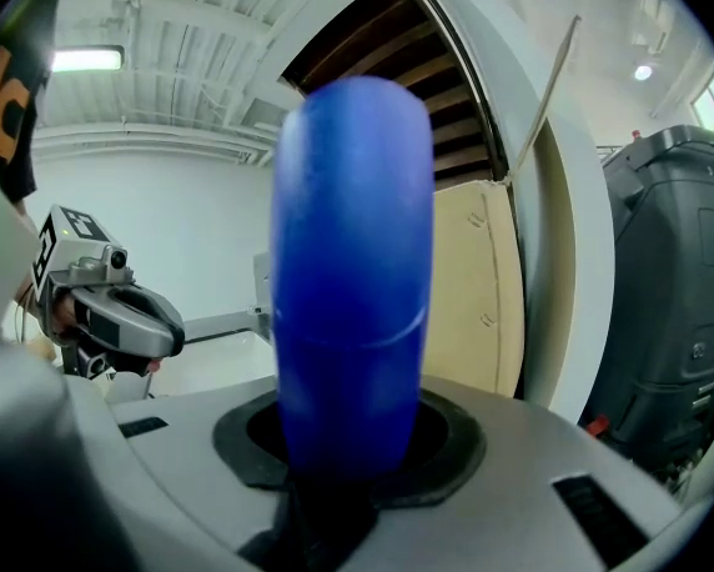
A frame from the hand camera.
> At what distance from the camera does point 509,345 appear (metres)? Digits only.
0.21
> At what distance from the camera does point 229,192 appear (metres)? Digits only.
2.05
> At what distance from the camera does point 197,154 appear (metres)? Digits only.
1.63
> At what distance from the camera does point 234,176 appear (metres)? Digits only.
2.05
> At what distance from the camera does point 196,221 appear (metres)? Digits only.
1.81
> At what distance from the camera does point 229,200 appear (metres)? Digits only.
2.07
